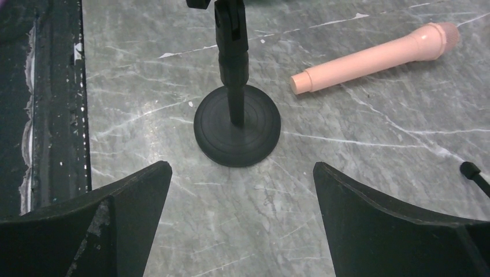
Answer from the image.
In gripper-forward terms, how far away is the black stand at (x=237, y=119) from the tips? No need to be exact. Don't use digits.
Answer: Twelve centimetres.
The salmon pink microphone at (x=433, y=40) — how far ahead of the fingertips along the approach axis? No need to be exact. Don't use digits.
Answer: Twenty-three centimetres.
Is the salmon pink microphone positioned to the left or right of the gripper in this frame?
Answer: Right.
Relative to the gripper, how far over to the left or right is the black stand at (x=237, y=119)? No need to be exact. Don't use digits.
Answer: Left by one centimetre.
